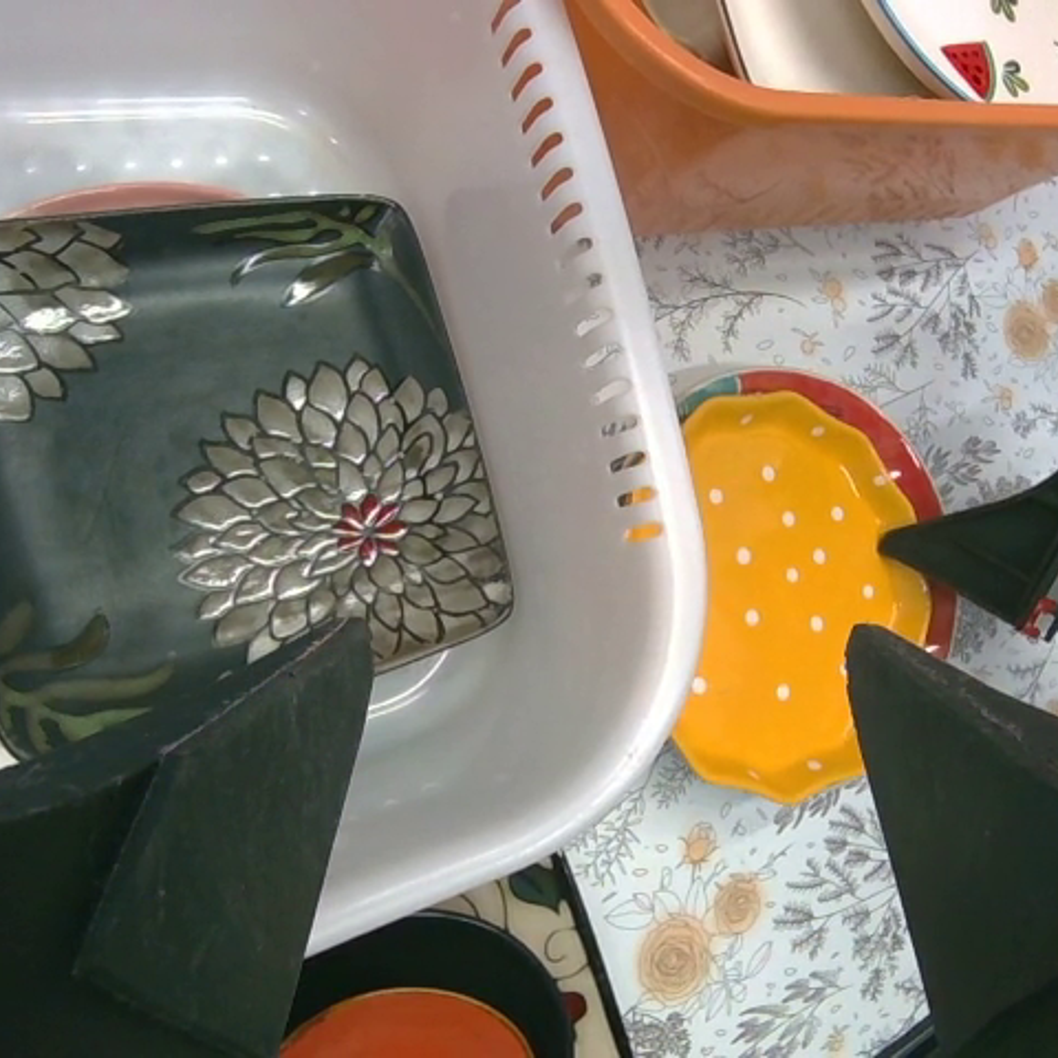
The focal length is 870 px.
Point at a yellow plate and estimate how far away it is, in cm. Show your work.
Pixel: (796, 494)
Opposite edges: (798, 799), (810, 402)
Span in the image = sqrt((810 - 798)^2 + (799 - 402)^2) = 397 px
Real span: about 19.7 cm
Distance from the camera = focal length * real span / span in the image = 870 * 19.7 / 397 = 43.2 cm
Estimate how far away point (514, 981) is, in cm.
34.1
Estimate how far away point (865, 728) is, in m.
0.14
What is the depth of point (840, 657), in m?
0.44
